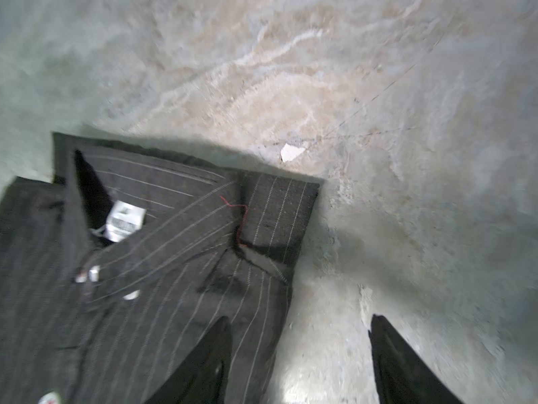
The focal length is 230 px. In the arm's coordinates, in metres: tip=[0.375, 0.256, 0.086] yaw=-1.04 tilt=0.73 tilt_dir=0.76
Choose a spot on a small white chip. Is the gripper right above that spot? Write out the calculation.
Small white chip: pixel (291, 151)
Where the gripper would land: (317, 298)
Offset right in the image ≈ -0.019 m
Offset up in the image ≈ 0.108 m
Image right, in the arm's axes = (cos(yaw), sin(yaw)) = (cos(-1.04), sin(-1.04)) = (0.506, -0.862)
Image up, in the arm's axes = (-sin(yaw), cos(yaw)) = (0.862, 0.506)
Move = offset right × image right + offset up × image up = -0.019 × (0.506, -0.862) + 0.108 × (0.862, 0.506) = (0.083, 0.071) m
Goal = tip + move = (0.375, 0.256) + (0.083, 0.071) = (0.458, 0.327) m
Length of the move = √(0.083² + 0.071²) = 0.109 m
Lined up (within 0.02 m)? 0.109 ≥ 0.02, so no
